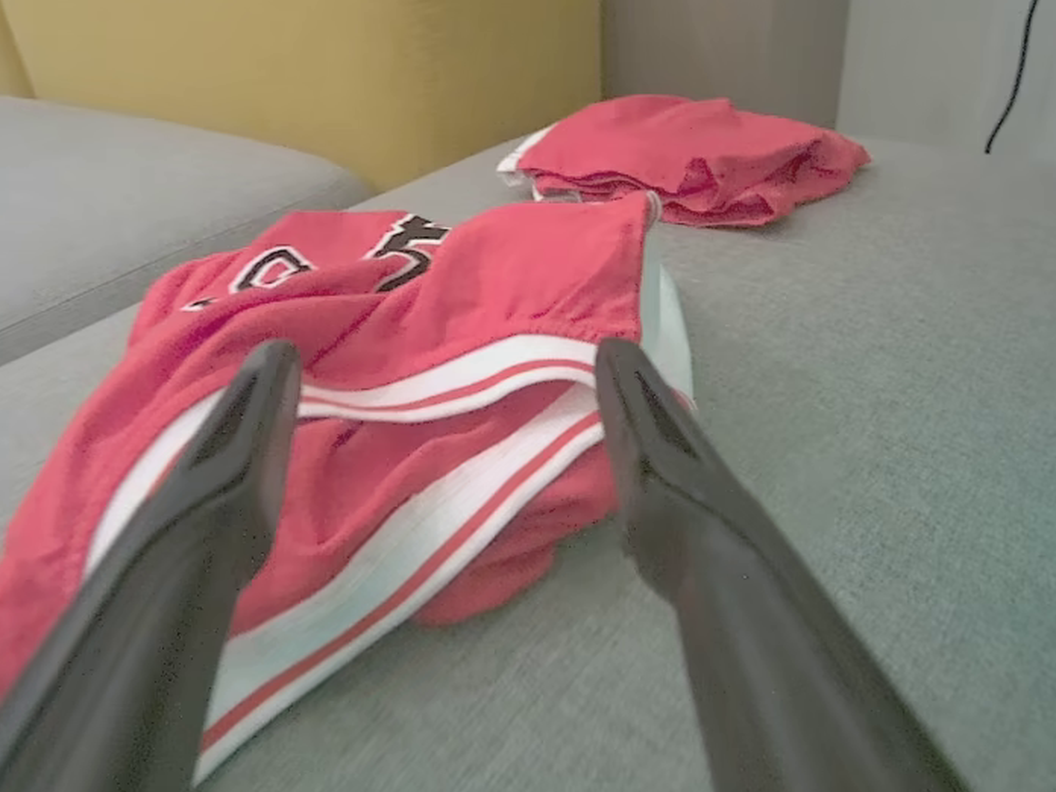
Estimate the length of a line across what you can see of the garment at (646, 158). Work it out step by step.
Real size ~ 20.8 cm
Opposite edges: (511, 152), (856, 169)
Size in the image = sqrt((856 - 511)**2 + (169 - 152)**2) = 345 px
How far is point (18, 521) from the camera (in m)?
0.17
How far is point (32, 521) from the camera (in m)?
0.17
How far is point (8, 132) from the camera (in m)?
0.95
